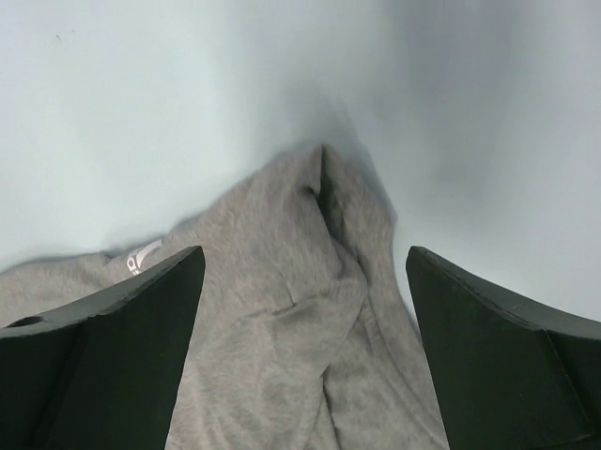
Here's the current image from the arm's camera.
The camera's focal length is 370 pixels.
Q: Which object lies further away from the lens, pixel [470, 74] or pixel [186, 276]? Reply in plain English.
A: Ranking pixel [470, 74] and pixel [186, 276] by depth, the farther comes out as pixel [470, 74].
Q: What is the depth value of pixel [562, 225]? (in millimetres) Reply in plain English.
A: Measured from the camera, pixel [562, 225] is 175 mm away.
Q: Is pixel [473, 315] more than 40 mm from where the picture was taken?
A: Yes
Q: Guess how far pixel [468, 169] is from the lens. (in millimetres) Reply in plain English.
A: Seen from the camera, pixel [468, 169] lies at a depth of 186 mm.
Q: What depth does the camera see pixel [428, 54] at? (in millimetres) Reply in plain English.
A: The camera is separated from pixel [428, 54] by 180 mm.
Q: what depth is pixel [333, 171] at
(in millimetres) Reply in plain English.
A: The distance between the camera and pixel [333, 171] comes out to 197 mm.
